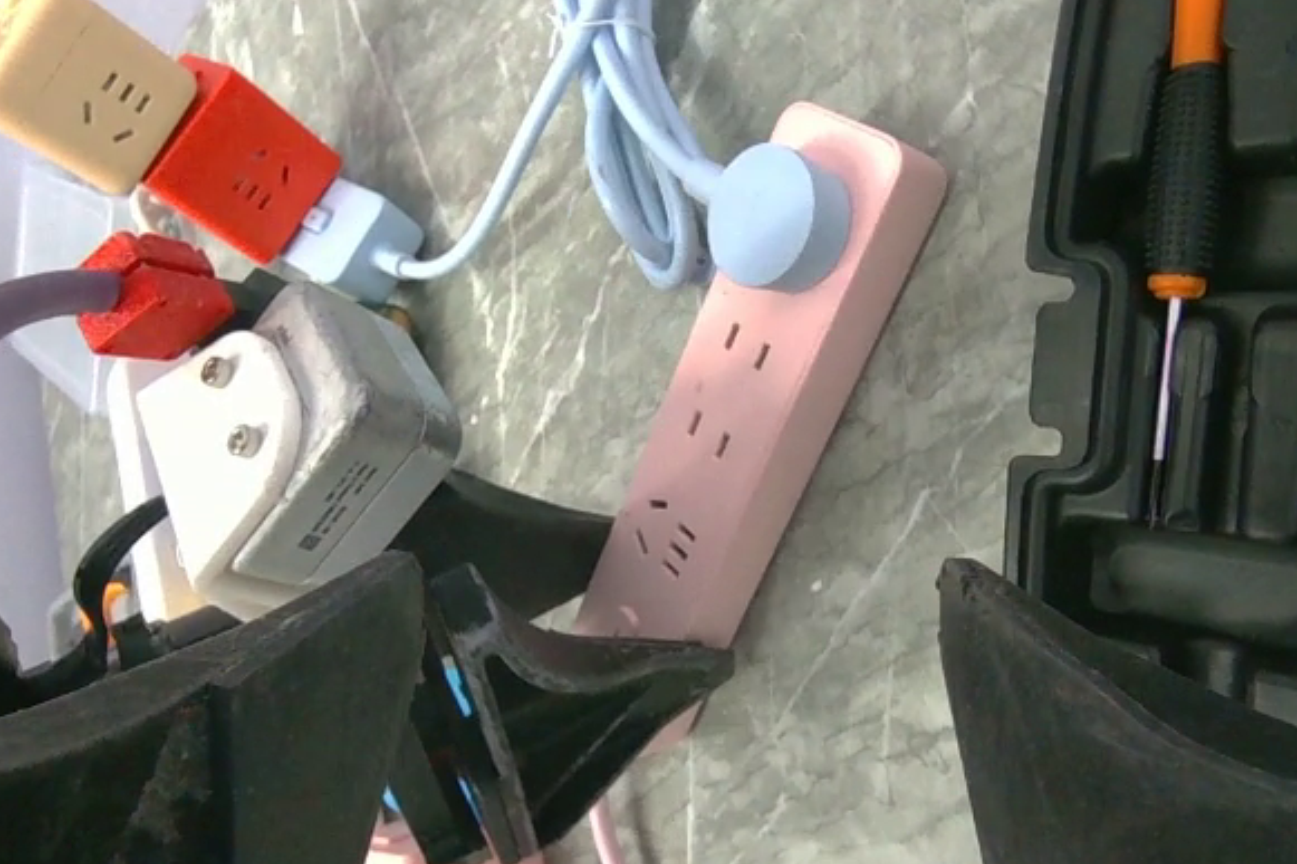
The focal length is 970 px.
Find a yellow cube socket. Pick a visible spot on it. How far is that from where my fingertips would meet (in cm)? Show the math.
Where the fingertips would meet: at (676, 573), depth ≈ 14.9 cm
Yellow cube socket: at (61, 77), depth ≈ 34.4 cm
Forward = object depth − fingertip depth = 34.4 − 14.9 = 19.5 cm
Right of the fingertips ≈ -22.8 cm
Down from the fingertips ≈ -15.3 cm
Total distance = √(forward² + right² + down²) = √(19.5² + (-22.8)² + (-15.3)²) = 33.7 cm
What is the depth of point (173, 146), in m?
0.38
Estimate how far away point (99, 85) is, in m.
0.35
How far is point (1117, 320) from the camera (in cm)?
20.0
